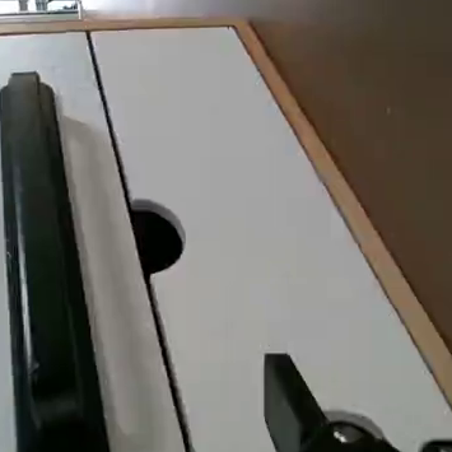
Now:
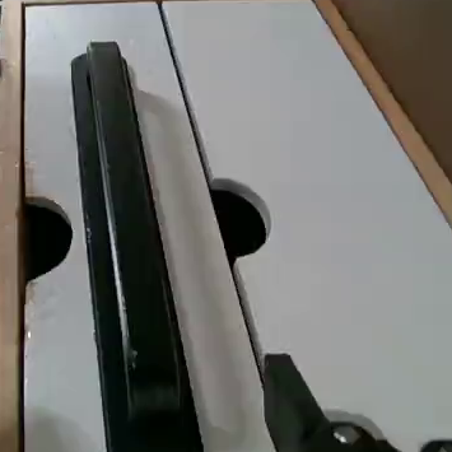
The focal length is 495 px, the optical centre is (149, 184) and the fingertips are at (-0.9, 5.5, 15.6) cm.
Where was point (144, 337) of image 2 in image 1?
[47, 350]
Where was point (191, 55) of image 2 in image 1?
[117, 82]
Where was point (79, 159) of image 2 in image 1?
[3, 185]
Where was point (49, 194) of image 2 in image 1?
out of view
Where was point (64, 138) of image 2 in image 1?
out of view
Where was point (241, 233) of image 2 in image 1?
[158, 251]
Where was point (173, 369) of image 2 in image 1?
[74, 379]
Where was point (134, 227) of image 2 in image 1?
[44, 247]
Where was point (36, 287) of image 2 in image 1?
out of view
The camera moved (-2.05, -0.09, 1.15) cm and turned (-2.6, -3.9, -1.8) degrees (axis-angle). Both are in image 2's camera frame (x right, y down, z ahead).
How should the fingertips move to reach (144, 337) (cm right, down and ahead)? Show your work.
In image 1: (47, 350)
Lens distortion: small
With the camera's turn undone = (47, 350) rotated by (2.6, 3.9, 1.8) degrees = (78, 321)
Parallax in x = 78 − 144 = -66 px
Pixels from centre = 78 − 149 = -71 px
Depth = (focal length × move right − pixels from centre × move ahead) ÷ parallax = (495 × (-2.05) − (-71) × 1.15) ÷ (-66) = (-1014.75 − (-81.65)) ÷ (-66) = -933.1 ÷ (-66) = 14.1 cm
Right of the camera = (x − centre x) × depth ÷ focal length = (144 − 149) × 14.1 ÷ 495 = -0.1 cm
Down from the camera = (y − centre y) × depth ÷ focal length = (337 − 184) × 14.1 ÷ 495 = 4.4 cm
Offset = (right, down, depth) − fingertips = (-0.1, 4.4, 14.1) − (-0.9, 5.5, 15.6) = (0.8, -1.1, -1.5) cm
Between the fingers? maybe
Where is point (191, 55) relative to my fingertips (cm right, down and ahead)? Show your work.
In image 1: (117, 82)
Lens distortion: small
With the camera's turn undone = (117, 82) rotated by (2.6, 3.9, 1.8) degrees = (154, 58)
Parallax in x = 154 − 191 = -37 px
Pixels from centre = 154 − 149 = 5 px
Depth = (focal length × move right − pixels from centre × move ahead) ÷ parallax = (495 × (-2.05) − 5 × 1.15) ÷ (-37) = (-1014.75 − 5.75) ÷ (-37) = -1020.5 ÷ (-37) = 27.6 cm
Right of the camera = (x − centre x) × depth ÷ focal length = (191 − 149) × 27.6 ÷ 495 = 2.3 cm
Down from the camera = (y − centre y) × depth ÷ focal length = (55 − 184) × 27.6 ÷ 495 = -7.2 cm
Offset = (right, down, depth) − fingertips = (2.3, -7.2, 27.6) − (-0.9, 5.5, 15.6) = (3.2, -12.7, 12.0) cm
Between the fingers? no
